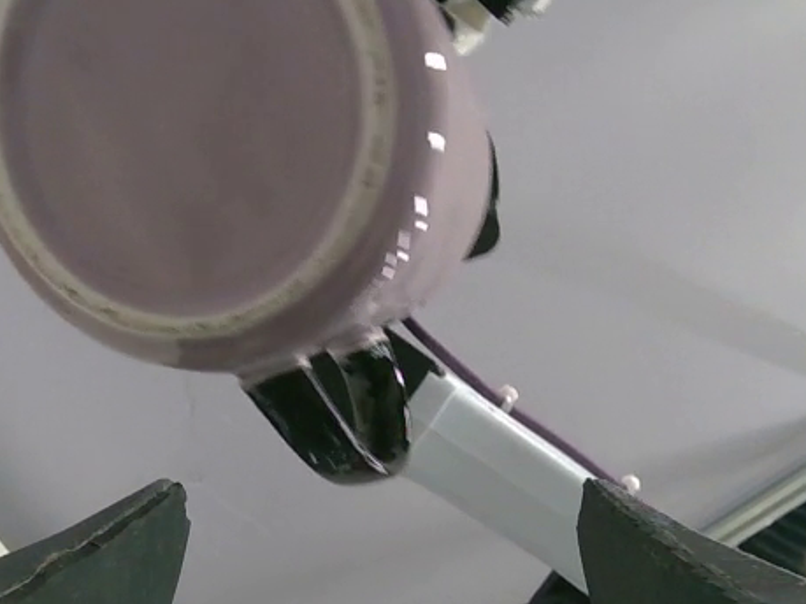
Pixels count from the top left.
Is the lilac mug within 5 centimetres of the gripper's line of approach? no
